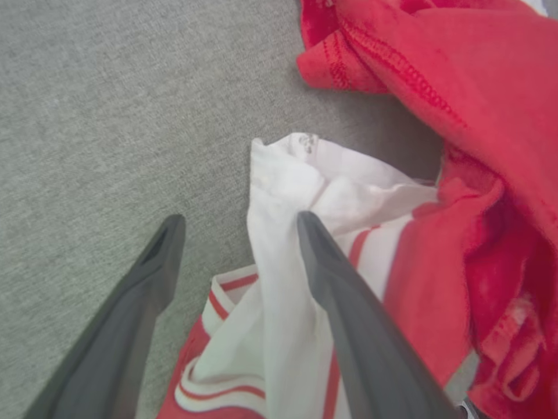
Relative to the camera, the point at (344, 299) sits at a depth of 2.9 inches.
Of the two, the point at (410, 149) and the point at (68, 319), the one nearest the camera is the point at (68, 319).
Between the point at (20, 330) and the point at (414, 164), the one more in the foreground is the point at (20, 330).
